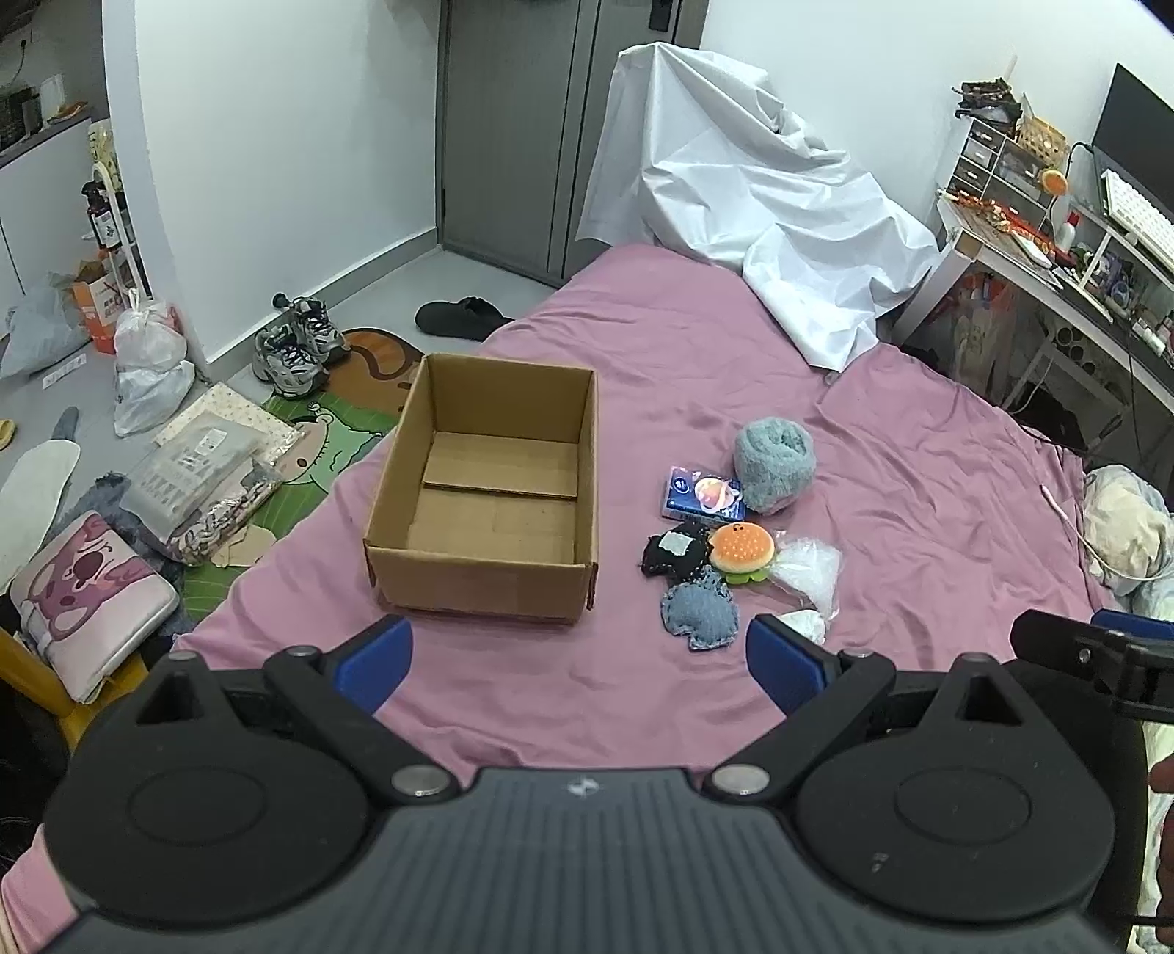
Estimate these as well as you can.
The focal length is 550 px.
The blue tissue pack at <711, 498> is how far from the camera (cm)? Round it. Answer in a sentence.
The blue tissue pack at <711, 498> is at a depth of 46 centimetres.

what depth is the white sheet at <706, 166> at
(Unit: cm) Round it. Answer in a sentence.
The range from the camera to the white sheet at <706, 166> is 77 centimetres.

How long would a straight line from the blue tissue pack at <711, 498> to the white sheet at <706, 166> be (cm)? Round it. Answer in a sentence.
Measured in 3D, the distance from the blue tissue pack at <711, 498> to the white sheet at <706, 166> is 63 centimetres.

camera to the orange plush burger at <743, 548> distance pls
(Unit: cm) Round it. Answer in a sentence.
Along the camera's viewing axis, the orange plush burger at <743, 548> is 42 centimetres out.

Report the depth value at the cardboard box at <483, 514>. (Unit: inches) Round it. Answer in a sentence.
In camera coordinates, the cardboard box at <483, 514> has a depth of 18 inches.

